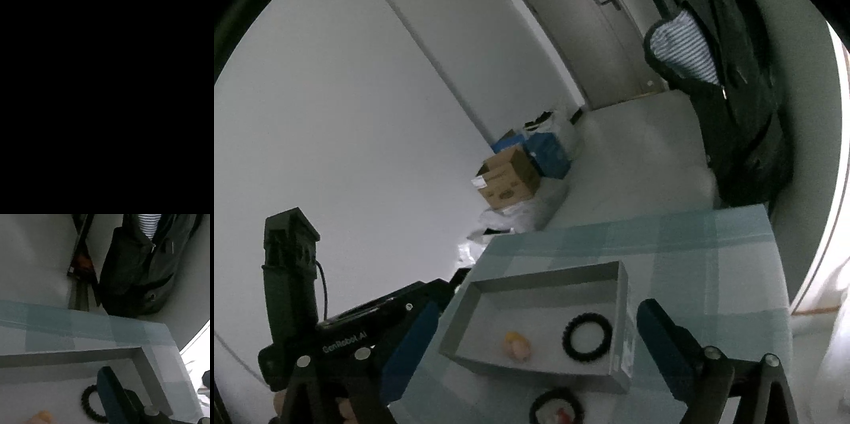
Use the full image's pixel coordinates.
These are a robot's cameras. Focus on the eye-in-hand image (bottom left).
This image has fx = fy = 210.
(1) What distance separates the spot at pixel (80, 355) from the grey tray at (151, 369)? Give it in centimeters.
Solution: Roughly 9.0 cm.
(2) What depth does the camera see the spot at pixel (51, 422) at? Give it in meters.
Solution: Roughly 0.187 m.
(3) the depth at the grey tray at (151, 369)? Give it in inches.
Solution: Roughly 9.5 in.
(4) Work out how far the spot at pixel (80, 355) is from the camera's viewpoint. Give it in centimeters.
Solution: Roughly 22.1 cm.
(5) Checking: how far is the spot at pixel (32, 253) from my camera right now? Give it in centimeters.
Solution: Roughly 124.9 cm.
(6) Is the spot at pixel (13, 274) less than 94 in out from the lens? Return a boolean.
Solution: True
